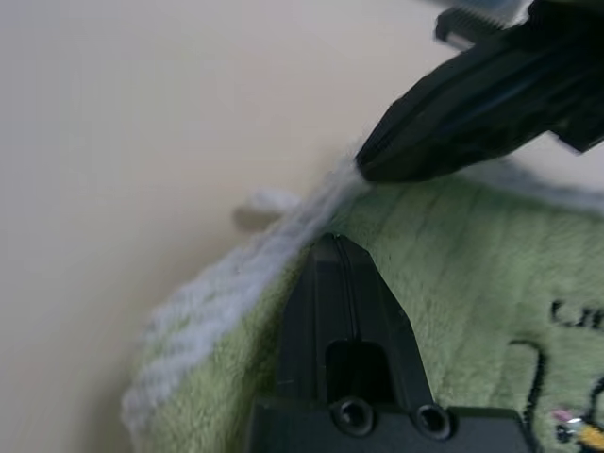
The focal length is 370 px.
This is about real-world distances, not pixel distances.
measured distance the spot at (303, 383) to the spot at (172, 120) = 6.2 inches.
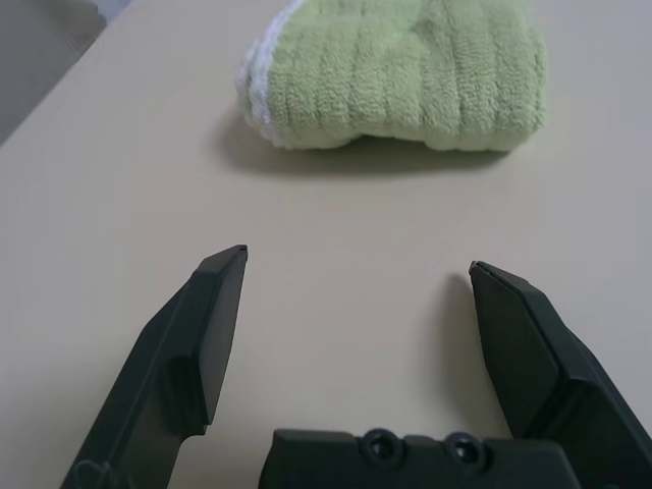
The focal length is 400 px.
measured distance the spot at (648, 243) to the spot at (605, 423) = 3.6 inches.
